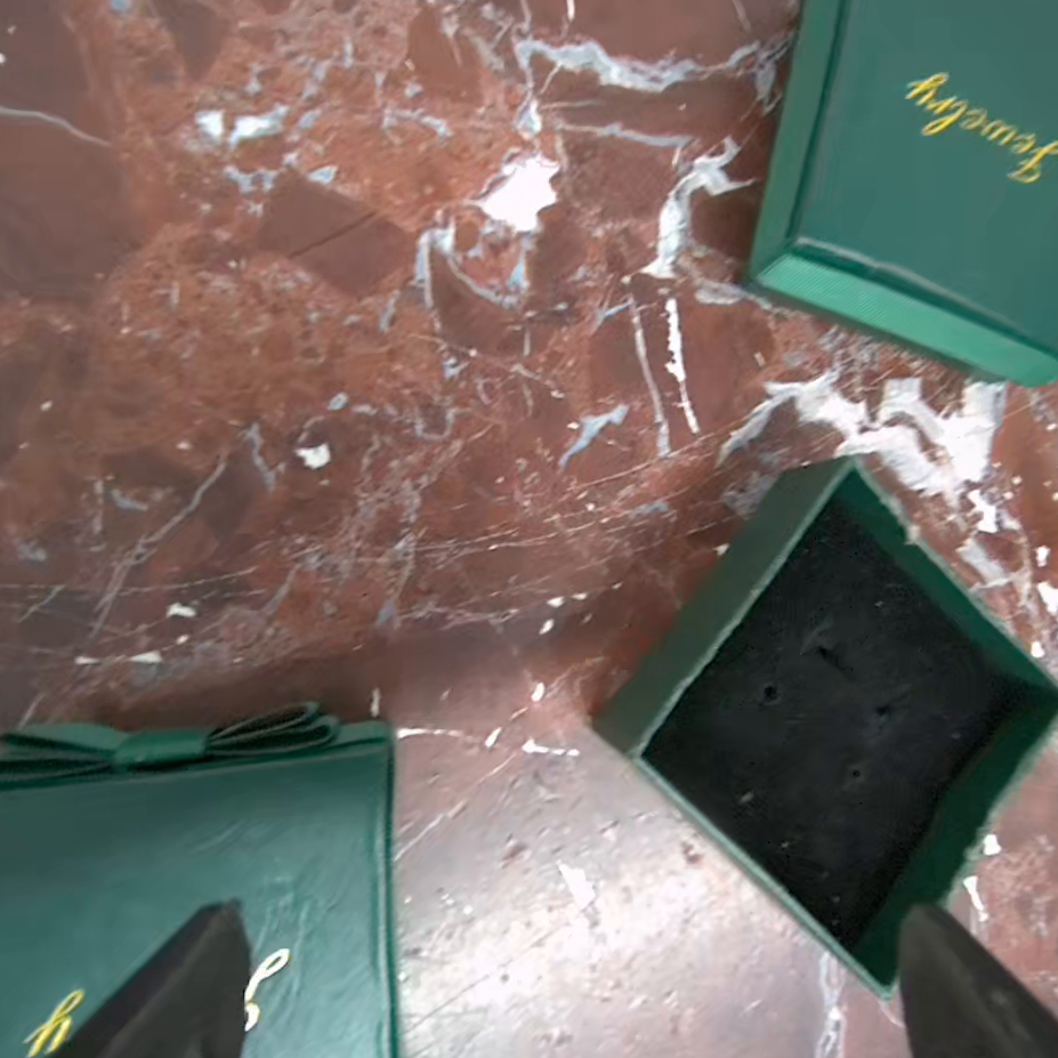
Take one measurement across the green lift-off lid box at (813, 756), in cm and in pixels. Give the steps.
Actual span ≈ 8.1 cm
Edges: (724, 850), (966, 597)
Apparent span = √((966 − 724)² + (850 − 597)²) = 350 px
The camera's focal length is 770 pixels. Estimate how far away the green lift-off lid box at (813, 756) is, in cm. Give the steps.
Distance = focal length × actual span ÷ apparent span = 770 × 8.1 ÷ 350 = 17.8 cm
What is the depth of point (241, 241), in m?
0.174
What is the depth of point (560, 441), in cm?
19.0
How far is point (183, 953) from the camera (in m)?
0.084
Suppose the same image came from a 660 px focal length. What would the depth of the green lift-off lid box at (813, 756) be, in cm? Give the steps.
Distance = focal length × actual span ÷ apparent span = 660 × 8.1 ÷ 350 = 15.3 cm
